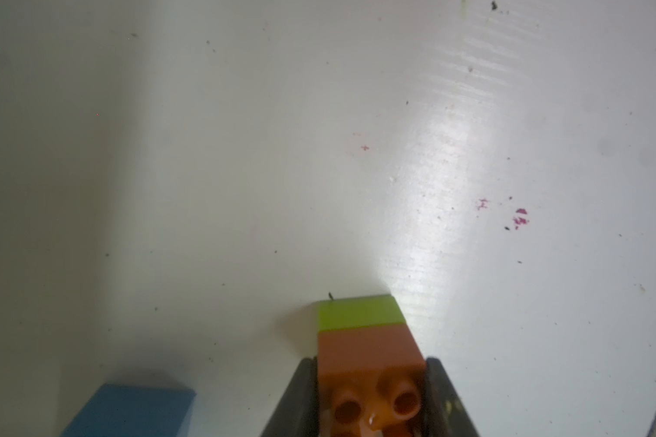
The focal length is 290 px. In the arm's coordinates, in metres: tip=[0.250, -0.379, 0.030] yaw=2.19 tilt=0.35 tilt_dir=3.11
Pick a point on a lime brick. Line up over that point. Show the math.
Lime brick: at (359, 317)
Where the gripper would land: (370, 373)
Gap right in the picture ≈ -0.002 m
Gap up in the picture ≈ 0.014 m
Picture right, in the arm's axes = (cos(yaw), sin(yaw)) = (cos(2.19), sin(2.19)) = (-0.580, 0.814)
Picture up, in the arm's axes = (-sin(yaw), cos(yaw)) = (-0.814, -0.580)
Move = gap right * picture right + gap up * picture up = -0.002 * (-0.580, 0.814) + 0.014 * (-0.814, -0.580) = (-0.010, -0.010) m
New position = tip + move = (0.250, -0.379) + (-0.010, -0.010) = (0.240, -0.389) m
Distance to move = sqrt((-0.010)^2 + (-0.010)^2) = 0.014 m
Lined up before the move (within 0.02 m)? 0.014 < 0.02, so yes
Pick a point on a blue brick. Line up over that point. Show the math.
Blue brick: at (126, 423)
Where the gripper would land: (370, 373)
Gap right in the picture ≈ -0.077 m
Gap up in the picture ≈ -0.013 m
Picture right, in the arm's axes = (cos(yaw), sin(yaw)) = (cos(2.19), sin(2.19)) = (-0.580, 0.814)
Picture up, in the arm's axes = (-sin(yaw), cos(yaw)) = (-0.814, -0.580)
Move = gap right * picture right + gap up * picture up = -0.077 * (-0.580, 0.814) + (-0.013) * (-0.814, -0.580) = (0.055, -0.055) m
New position = tip + move = (0.250, -0.379) + (0.055, -0.055) = (0.305, -0.434) m
Distance to move = sqrt(0.055^2 + (-0.055)^2) = 0.078 m
Lined up before the move (within 0.02 m)? 0.078 >= 0.02, so no
